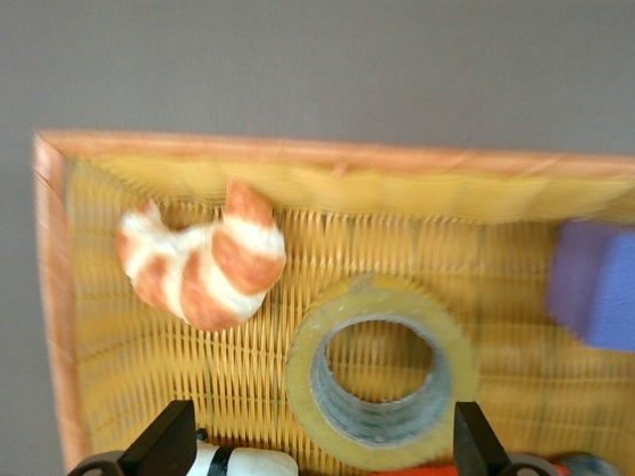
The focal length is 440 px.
[request] Is it true that the part of the yellow tray @ (460, 223) is anywhere but the right half of the image?
[reply] no
[request] Which image half, right or left, should the arm drop a lid in so it shares a side with the part of the yellow tray @ (460, 223)?
[reply] right
